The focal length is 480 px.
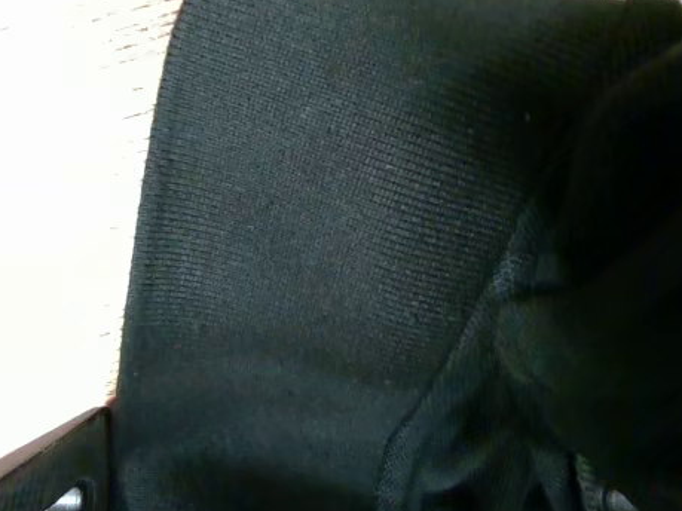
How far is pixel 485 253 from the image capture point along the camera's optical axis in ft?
0.285

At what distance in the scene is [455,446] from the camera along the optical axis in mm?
94

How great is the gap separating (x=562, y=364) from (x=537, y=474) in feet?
0.079

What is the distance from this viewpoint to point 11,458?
72 mm

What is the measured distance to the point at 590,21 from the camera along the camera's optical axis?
78 millimetres

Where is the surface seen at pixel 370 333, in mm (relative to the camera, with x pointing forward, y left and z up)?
(90, -6, -15)

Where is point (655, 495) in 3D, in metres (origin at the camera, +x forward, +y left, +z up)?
(0.069, -0.046, -0.035)

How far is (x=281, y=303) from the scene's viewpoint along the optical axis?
90 millimetres

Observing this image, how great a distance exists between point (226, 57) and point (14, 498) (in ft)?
0.243

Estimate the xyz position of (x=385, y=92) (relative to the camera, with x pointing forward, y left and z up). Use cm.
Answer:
(8.2, -0.8, 2.8)

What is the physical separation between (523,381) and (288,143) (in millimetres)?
62

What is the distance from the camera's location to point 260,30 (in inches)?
3.20

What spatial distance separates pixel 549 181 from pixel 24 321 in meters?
0.103

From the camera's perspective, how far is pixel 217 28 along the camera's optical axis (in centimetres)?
8.1

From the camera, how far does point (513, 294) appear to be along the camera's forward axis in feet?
0.290

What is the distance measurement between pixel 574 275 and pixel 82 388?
99 millimetres

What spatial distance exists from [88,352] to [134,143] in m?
0.043

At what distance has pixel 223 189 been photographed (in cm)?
8.7
